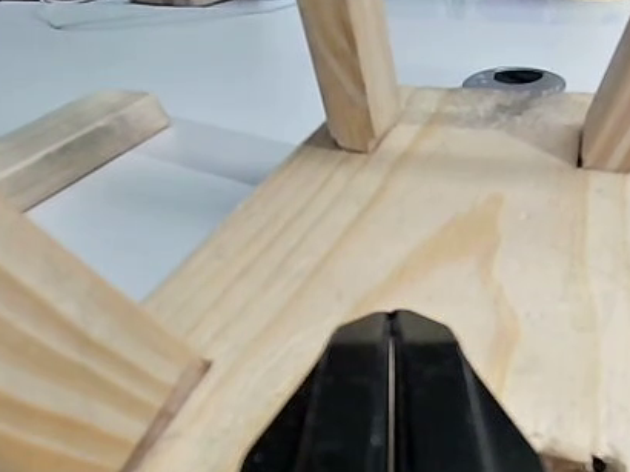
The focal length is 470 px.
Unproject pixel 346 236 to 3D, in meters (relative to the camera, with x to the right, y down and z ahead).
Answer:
(0.010, 0.000, 0.145)

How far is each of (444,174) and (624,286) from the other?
0.237 feet

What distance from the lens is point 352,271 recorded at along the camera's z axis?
13.2 cm

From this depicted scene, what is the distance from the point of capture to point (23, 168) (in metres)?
0.229

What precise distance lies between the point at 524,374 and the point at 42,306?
94 millimetres

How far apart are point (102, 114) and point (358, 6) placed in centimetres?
15.7

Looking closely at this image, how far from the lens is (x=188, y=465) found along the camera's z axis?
0.092 m

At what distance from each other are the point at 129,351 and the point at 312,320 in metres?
0.043

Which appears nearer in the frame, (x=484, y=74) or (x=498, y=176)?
(x=498, y=176)

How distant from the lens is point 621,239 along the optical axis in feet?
0.404

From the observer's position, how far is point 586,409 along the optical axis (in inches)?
3.37

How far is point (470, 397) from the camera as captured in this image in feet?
0.208

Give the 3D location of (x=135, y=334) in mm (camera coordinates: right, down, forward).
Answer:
(-36, 20, 99)

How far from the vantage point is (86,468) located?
8.7 cm

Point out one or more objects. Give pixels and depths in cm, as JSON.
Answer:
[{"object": "seat board", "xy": [494, 243], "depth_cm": 13.0}]

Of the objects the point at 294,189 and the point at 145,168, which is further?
the point at 145,168

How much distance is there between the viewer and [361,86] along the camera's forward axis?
6.72 inches

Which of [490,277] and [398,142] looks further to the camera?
[398,142]
